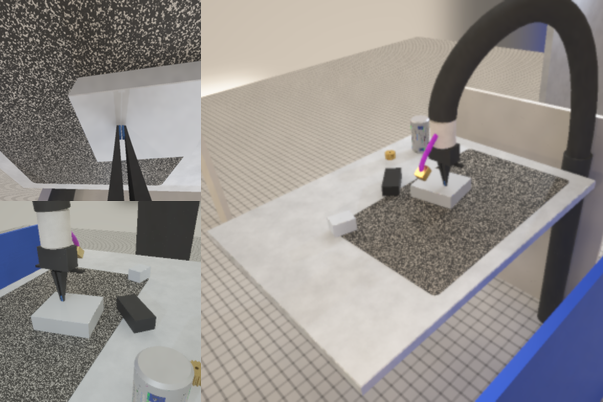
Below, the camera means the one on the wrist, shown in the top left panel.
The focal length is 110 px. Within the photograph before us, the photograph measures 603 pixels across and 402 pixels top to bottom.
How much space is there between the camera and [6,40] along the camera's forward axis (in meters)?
0.120

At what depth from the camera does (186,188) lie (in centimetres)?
33.0

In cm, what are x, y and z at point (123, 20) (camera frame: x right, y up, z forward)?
(2.1, 7.1, 9.9)

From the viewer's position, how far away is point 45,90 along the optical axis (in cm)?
15.1

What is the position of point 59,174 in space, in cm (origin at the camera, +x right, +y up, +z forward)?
(-10.4, -19.3, 30.7)

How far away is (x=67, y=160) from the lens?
26.1cm

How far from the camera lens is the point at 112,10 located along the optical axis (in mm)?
96

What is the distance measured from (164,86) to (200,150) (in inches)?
8.67

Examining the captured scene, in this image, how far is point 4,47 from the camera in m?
0.124

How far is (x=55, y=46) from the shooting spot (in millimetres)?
118

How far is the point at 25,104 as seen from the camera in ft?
0.553

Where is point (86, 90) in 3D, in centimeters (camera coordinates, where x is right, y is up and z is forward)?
(-1.2, 0.9, 10.6)

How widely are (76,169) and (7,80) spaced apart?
9.70 inches

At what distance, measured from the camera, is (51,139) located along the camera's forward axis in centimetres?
21.5
